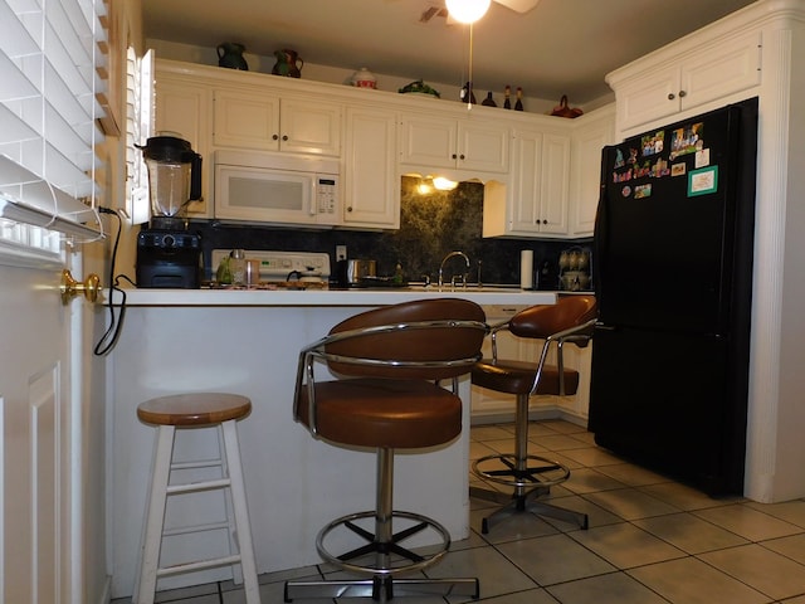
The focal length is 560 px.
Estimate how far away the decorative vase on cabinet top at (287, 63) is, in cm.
376.2
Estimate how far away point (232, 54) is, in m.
3.641
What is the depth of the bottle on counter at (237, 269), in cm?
256.1
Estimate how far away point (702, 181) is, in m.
2.730
